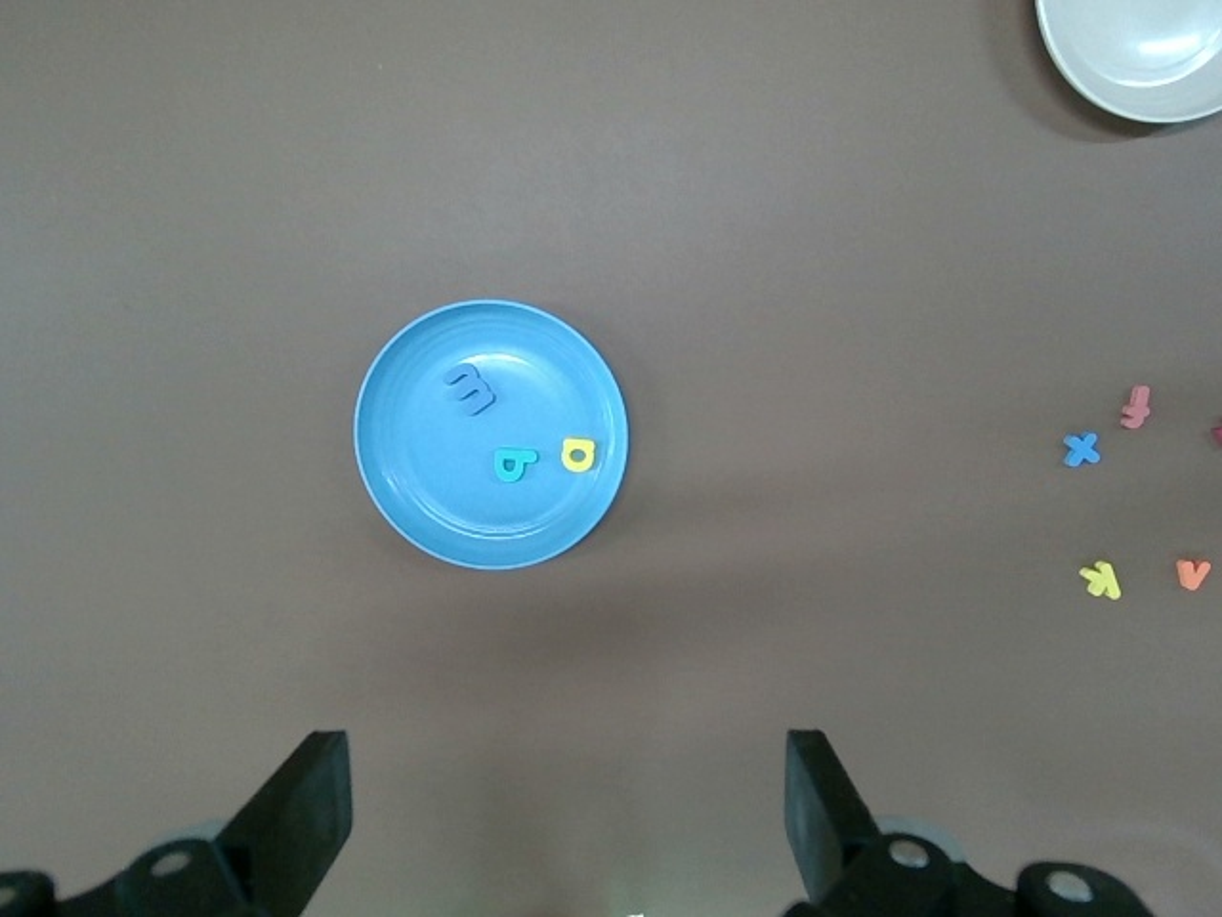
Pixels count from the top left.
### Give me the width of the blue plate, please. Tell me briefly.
About 19.6 cm, judging by the image.

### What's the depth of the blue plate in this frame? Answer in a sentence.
Its depth is about 55.5 cm.

